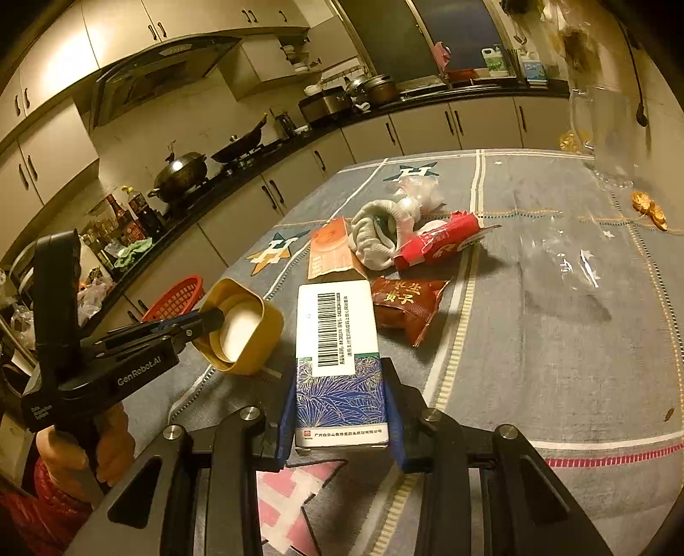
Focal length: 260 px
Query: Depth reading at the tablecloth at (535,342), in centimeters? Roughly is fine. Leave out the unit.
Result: 14
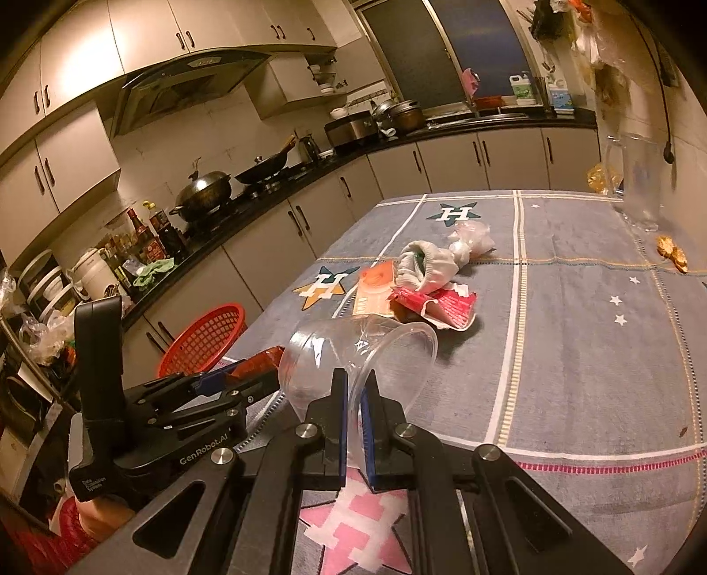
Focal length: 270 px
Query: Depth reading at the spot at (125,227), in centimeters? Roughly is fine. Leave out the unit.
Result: 96
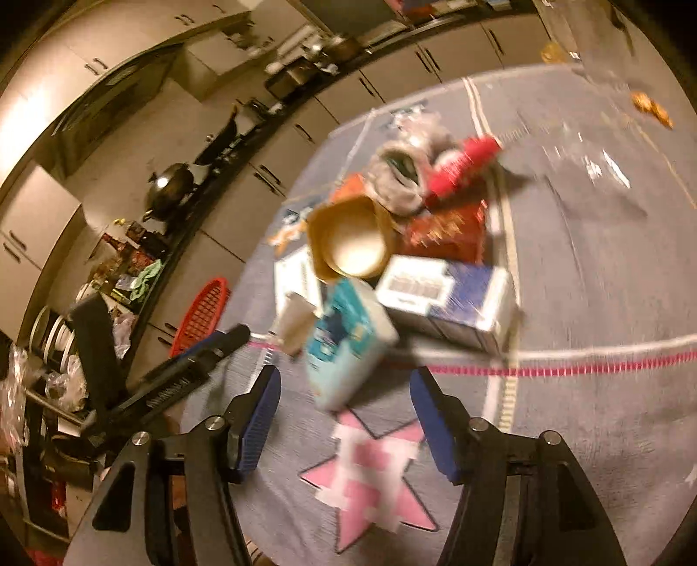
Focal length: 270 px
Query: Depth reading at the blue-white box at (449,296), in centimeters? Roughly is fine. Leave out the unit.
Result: 13
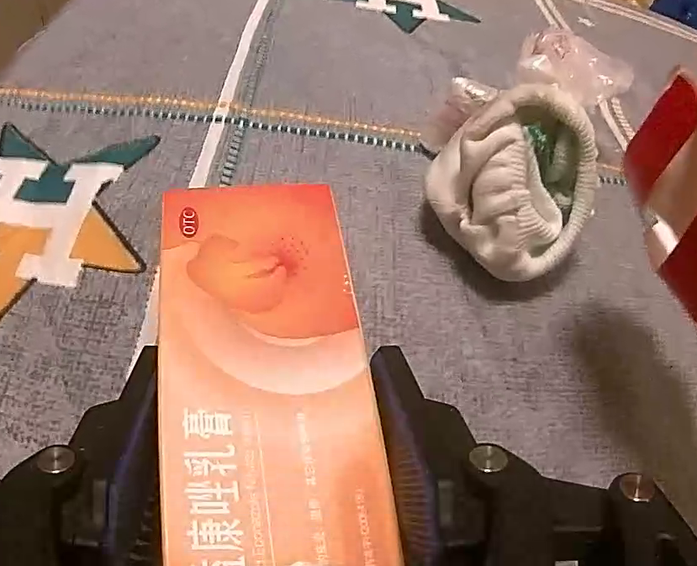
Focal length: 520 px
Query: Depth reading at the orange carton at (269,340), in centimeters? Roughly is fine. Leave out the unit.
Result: 11
